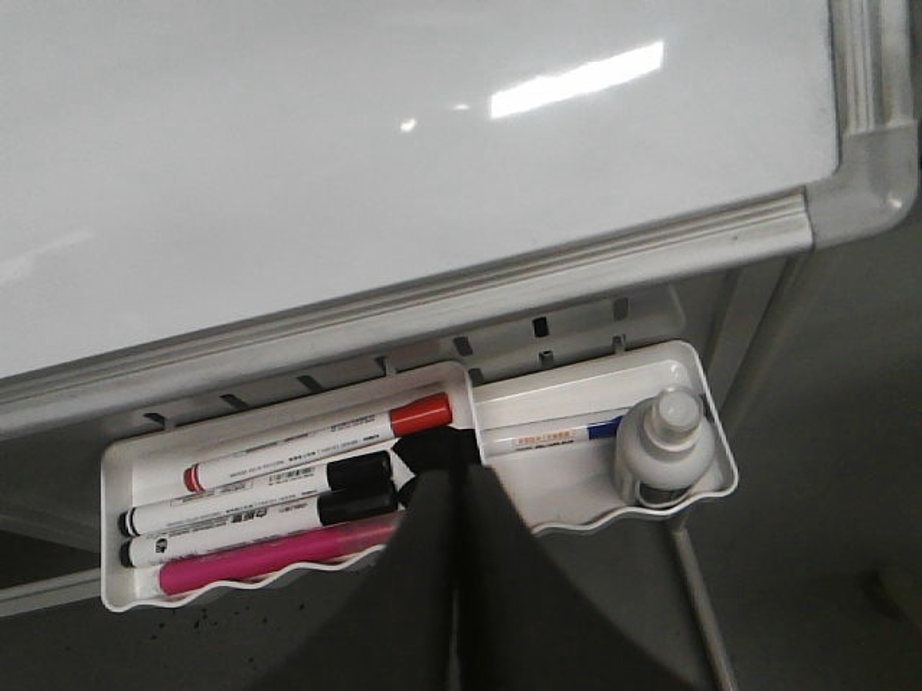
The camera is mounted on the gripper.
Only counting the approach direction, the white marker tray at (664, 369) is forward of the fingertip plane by 24.7 cm.
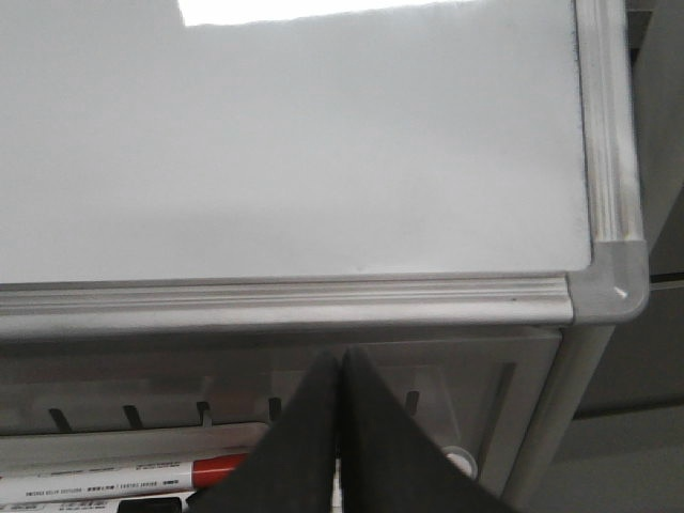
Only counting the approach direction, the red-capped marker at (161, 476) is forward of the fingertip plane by 13.0 cm.
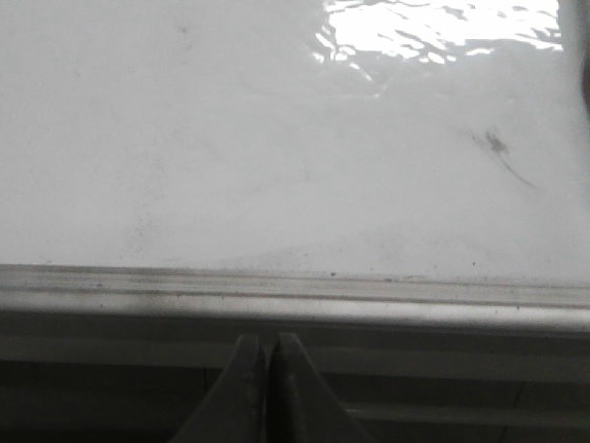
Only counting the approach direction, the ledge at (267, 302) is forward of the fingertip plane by 8.9 cm.
